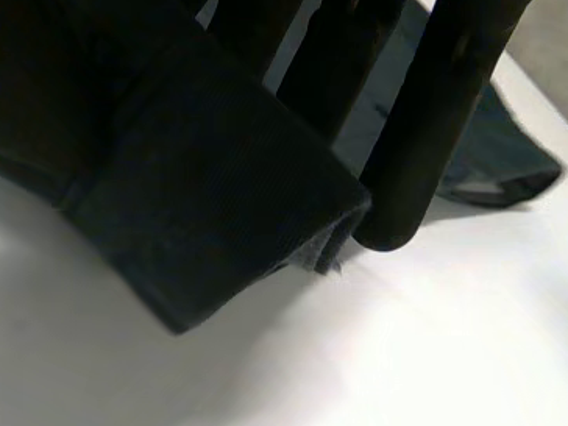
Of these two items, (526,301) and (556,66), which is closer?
(526,301)

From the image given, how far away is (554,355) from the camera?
0.32 m

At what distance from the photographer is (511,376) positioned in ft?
0.91

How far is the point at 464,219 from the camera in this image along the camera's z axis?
0.35 meters

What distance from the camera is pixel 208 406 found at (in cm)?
17.4

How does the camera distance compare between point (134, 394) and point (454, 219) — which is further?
point (454, 219)

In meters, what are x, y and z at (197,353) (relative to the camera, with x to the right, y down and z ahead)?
(-0.026, 0.042, 0.182)

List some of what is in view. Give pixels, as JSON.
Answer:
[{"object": "shorts", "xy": [202, 189]}]

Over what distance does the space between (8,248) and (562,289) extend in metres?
0.32

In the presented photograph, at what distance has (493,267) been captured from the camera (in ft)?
1.09

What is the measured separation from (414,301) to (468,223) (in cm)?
10.0

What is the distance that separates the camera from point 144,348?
17.3 cm

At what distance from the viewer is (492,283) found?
0.32 metres

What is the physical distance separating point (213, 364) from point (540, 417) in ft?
0.54

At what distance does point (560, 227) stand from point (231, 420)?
33.3 centimetres

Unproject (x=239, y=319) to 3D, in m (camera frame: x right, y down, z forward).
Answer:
(-0.015, 0.034, 0.197)

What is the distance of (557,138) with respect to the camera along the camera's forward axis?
616 millimetres
